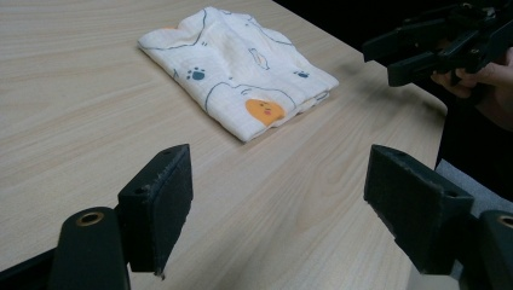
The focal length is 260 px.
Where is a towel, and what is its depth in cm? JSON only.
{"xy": [237, 65], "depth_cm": 23.6}
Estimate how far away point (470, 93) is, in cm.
29.6
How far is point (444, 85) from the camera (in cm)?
30.4
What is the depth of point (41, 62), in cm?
18.8
